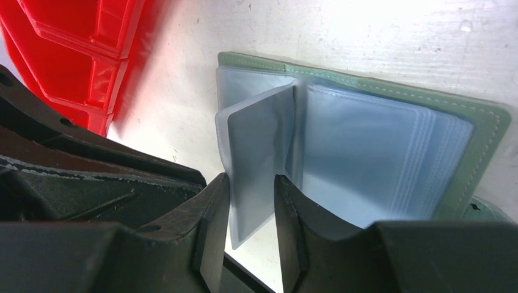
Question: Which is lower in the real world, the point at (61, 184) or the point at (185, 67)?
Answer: The point at (185, 67).

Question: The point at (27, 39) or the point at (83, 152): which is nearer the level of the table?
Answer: The point at (27, 39).

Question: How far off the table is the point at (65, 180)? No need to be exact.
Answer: Around 12 cm.

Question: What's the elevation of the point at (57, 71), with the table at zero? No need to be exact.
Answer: Around 6 cm.

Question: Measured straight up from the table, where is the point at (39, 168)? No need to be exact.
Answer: Around 12 cm.

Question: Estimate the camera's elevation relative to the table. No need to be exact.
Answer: Around 13 cm.

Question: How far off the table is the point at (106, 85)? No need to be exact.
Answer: Around 4 cm.

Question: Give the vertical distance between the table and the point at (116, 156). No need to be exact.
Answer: Around 9 cm.

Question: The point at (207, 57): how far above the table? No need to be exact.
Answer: Around 0 cm.

